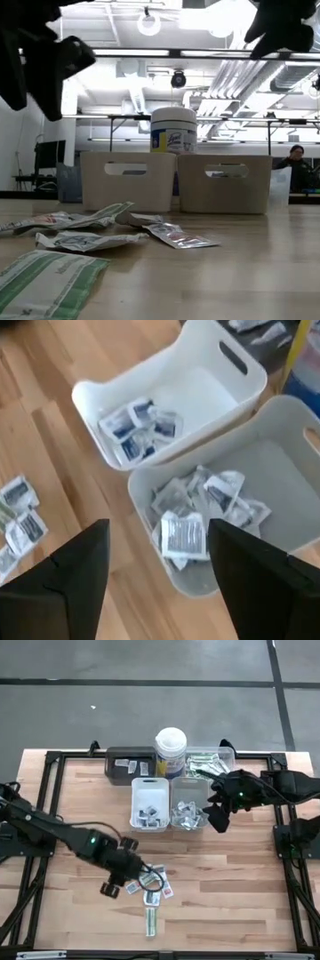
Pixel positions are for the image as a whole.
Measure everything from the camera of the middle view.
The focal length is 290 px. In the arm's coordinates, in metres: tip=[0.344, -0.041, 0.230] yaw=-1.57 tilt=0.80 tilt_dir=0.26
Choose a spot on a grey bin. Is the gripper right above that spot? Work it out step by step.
Grey bin: at (291, 489)
Spot straight below the gripper: (199, 577)
Error right in the picture: about 0.111 m
Error up in the picture: about 0.096 m
Picture right, in the arm's axes = (cos(yaw), sin(yaw)) = (cos(-1.57), sin(-1.57)) = (0.001, -1.000)
Picture up, in the arm's axes = (-sin(yaw), cos(yaw)) = (1.000, 0.001)
Move = error right * picture right + error up * picture up = 0.111 * (0.001, -1.000) + 0.096 * (1.000, 0.001) = (0.096, -0.111) m
Target = tip + move = (0.344, -0.041) + (0.096, -0.111) = (0.440, -0.152) m
Distance to move = sqrt(0.096^2 + (-0.111)^2) = 0.147 m
Lined up (within 0.02 m)? 0.147 >= 0.02, so no
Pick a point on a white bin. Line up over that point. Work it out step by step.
White bin: at (180, 391)
Spot straight below the gripper: (199, 577)
Error right in the picture: about -0.006 m
Error up in the picture: about 0.250 m
Picture right, in the arm's axes = (cos(yaw), sin(yaw)) = (cos(-1.57), sin(-1.57)) = (0.001, -1.000)
Picture up, in the arm's axes = (-sin(yaw), cos(yaw)) = (1.000, 0.001)
Move = error right * picture right + error up * picture up = -0.006 * (0.001, -1.000) + 0.250 * (1.000, 0.001) = (0.250, 0.006) m
Target = tip + move = (0.344, -0.041) + (0.250, 0.006) = (0.594, -0.035) m
Distance to move = sqrt(0.250^2 + 0.006^2) = 0.250 m
Lined up before moving (within 0.02 m)? 0.250 >= 0.02, so no
